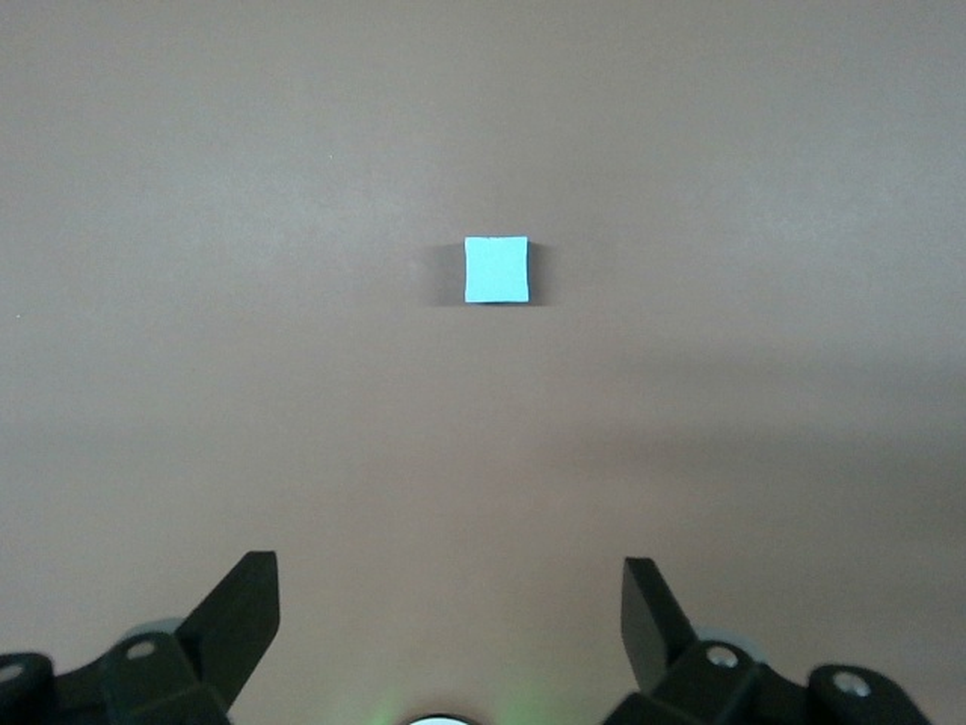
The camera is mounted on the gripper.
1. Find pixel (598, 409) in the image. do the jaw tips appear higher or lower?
lower
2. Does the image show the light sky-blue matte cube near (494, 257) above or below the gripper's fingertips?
above
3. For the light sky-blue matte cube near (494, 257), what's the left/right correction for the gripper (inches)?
right: 0.6 inches
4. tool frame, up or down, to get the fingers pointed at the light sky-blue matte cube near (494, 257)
up
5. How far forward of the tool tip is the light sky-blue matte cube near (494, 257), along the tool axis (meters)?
0.398 meters
